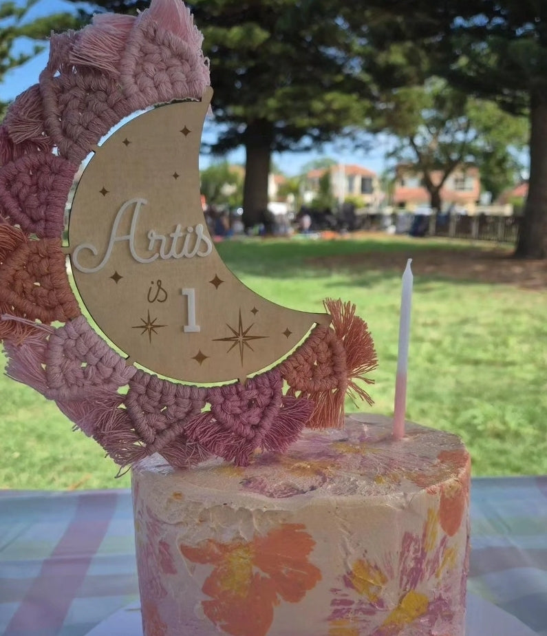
- What's the overall length of the pink taper candle?
- Approximately 8.2cm.
- Give me the range from the camera to the pink taper candle.
- The depth is 46.6cm.
